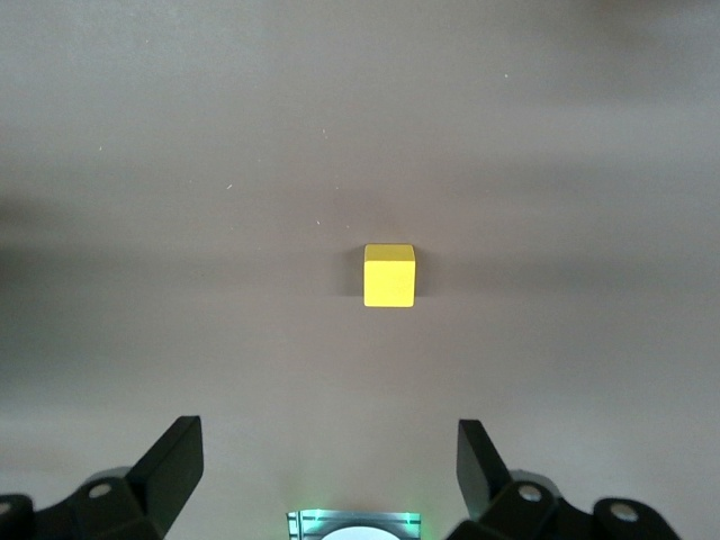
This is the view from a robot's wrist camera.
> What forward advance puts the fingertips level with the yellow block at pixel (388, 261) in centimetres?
That'd be 25.8 centimeters.
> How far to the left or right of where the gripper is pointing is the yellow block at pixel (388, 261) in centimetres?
It's 3.8 centimeters right.
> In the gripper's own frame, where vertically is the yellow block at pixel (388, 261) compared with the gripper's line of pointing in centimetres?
4.0 centimeters up.
